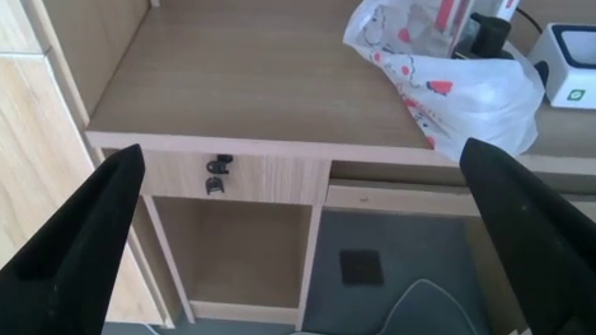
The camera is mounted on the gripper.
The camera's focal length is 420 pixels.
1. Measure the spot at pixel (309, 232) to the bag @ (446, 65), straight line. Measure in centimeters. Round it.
They're about 36cm apart.
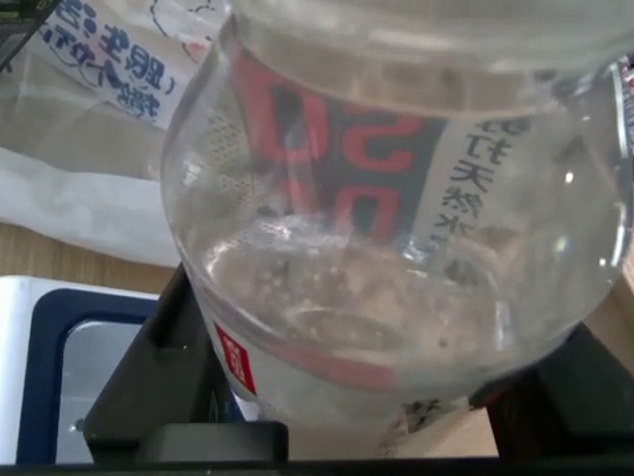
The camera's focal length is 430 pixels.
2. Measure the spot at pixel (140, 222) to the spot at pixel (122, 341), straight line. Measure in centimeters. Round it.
They're about 8cm apart.
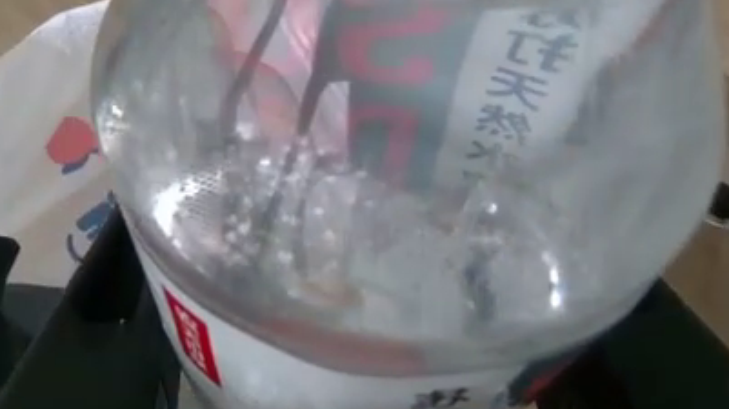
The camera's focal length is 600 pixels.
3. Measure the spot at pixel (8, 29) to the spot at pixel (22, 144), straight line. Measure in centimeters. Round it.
They're about 14cm apart.
